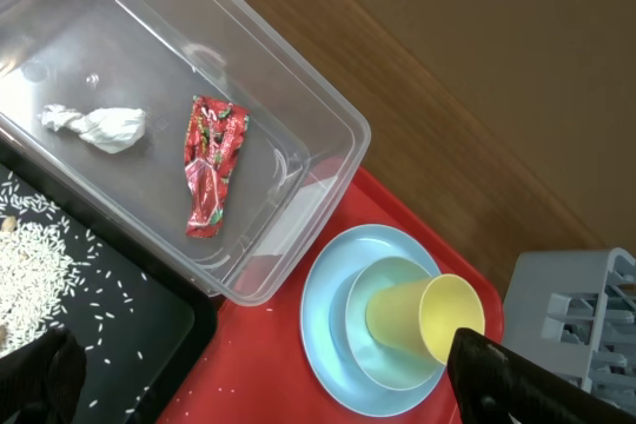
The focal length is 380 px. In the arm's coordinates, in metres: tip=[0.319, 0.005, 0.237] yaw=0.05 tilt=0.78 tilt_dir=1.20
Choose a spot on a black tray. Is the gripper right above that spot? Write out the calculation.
Black tray: at (167, 329)
Spot straight below the gripper: (154, 318)
Offset right in the image ≈ 0.012 m
Offset up in the image ≈ -0.009 m
Image right, in the arm's axes = (cos(yaw), sin(yaw)) = (cos(0.05), sin(0.05)) = (0.999, 0.050)
Image up, in the arm's axes = (-sin(yaw), cos(yaw)) = (-0.050, 0.999)
Move = offset right × image right + offset up × image up = 0.012 × (0.999, 0.050) + (-0.009) × (-0.050, 0.999) = (0.012, -0.008) m
Goal = tip + move = (0.319, 0.005) + (0.012, -0.008) = (0.331, -0.003) m
Length of the move = √(0.012² + (-0.008)²) = 0.014 m
Lined up (within 0.02 m)? 0.014 < 0.02, so yes
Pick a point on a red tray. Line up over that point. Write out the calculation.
Red tray: at (251, 384)
Spot straight below the gripper: (154, 318)
Offset right in the image ≈ 0.087 m
Offset up in the image ≈ -0.057 m
Image right, in the arm's axes = (cos(yaw), sin(yaw)) = (cos(0.05), sin(0.05)) = (0.999, 0.050)
Image up, in the arm's axes = (-sin(yaw), cos(yaw)) = (-0.050, 0.999)
Move = offset right × image right + offset up × image up = 0.087 × (0.999, 0.050) + (-0.057) × (-0.050, 0.999) = (0.090, -0.053) m
Goal = tip + move = (0.319, 0.005) + (0.090, -0.053) = (0.409, -0.048) m
Length of the move = √(0.090² + (-0.053)²) = 0.104 m
Lined up before the move (within 0.02 m)? 0.104 ≥ 0.02, so no
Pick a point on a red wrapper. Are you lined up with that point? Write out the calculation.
Red wrapper: at (217, 125)
Spot straight below the gripper: (154, 318)
Offset right in the image ≈ 0.044 m
Offset up in the image ≈ 0.176 m
Image right, in the arm's axes = (cos(yaw), sin(yaw)) = (cos(0.05), sin(0.05)) = (0.999, 0.050)
Image up, in the arm's axes = (-sin(yaw), cos(yaw)) = (-0.050, 0.999)
Move = offset right × image right + offset up × image up = 0.044 × (0.999, 0.050) + 0.176 × (-0.050, 0.999) = (0.035, 0.178) m
Goal = tip + move = (0.319, 0.005) + (0.035, 0.178) = (0.354, 0.183) m
Length of the move = √(0.035² + 0.178²) = 0.181 m
Lined up (within 0.02 m)? 0.181 ≥ 0.02, so no
